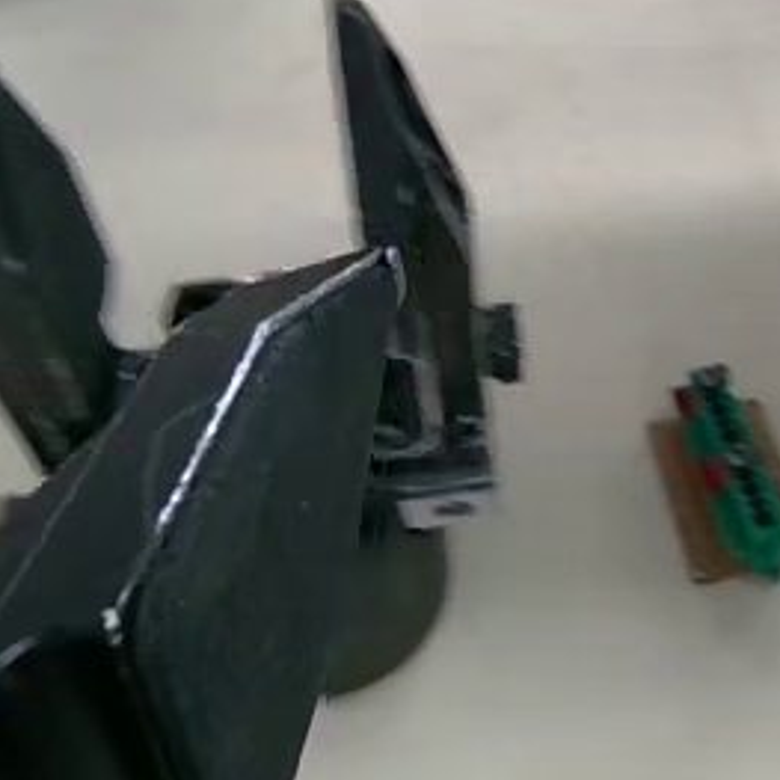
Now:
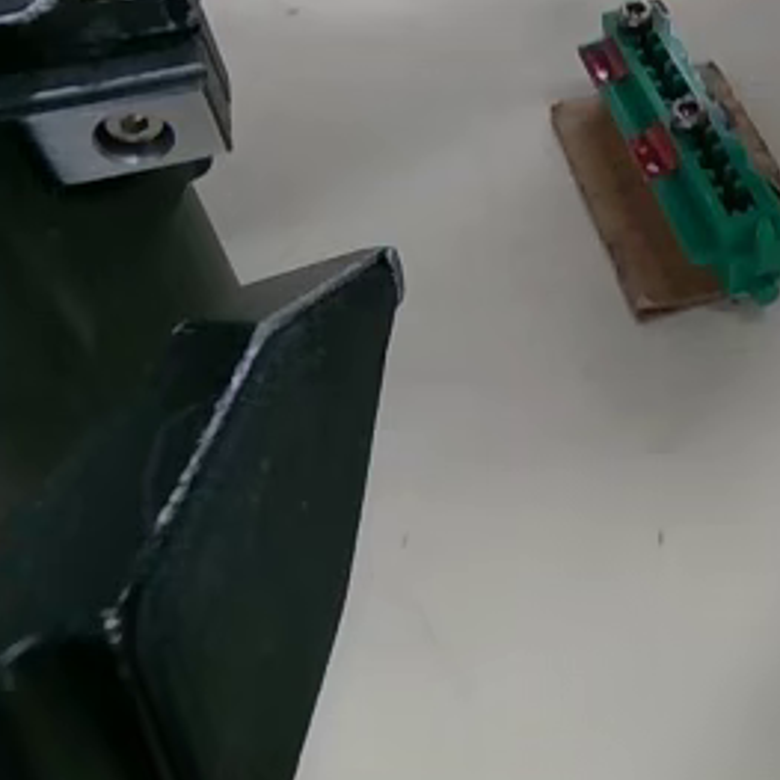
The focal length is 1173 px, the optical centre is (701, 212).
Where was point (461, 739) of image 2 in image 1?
out of view
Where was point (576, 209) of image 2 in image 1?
[657, 499]
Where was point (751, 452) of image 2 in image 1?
[758, 685]
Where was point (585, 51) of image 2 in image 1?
[674, 392]
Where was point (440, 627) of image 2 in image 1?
out of view
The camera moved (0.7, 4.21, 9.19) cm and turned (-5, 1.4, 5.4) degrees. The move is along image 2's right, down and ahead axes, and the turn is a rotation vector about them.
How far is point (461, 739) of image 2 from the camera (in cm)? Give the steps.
Same point in image 1: out of view, so can't triangulate
Estimated depth ≈ 12.2 cm
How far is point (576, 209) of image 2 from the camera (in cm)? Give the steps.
Same point in image 1: (657, 499)
Lens distortion: small
With the camera's turn undone = (657, 499) rotated by (5, -1.4, -5.4) degrees = (651, 397)
Parallax in y = 397 − 209 = 188 px
Pixels from centre = 397 − 212 = 185 px
Depth = (focal length × move down − pixels from centre × move ahead) ÷ parallax = (1173 × 4.21 − 185 × 9.19) ÷ 188 = (4938.33 − 1700.15) ÷ 188 = 3238.18 ÷ 188 = 17.2 cm
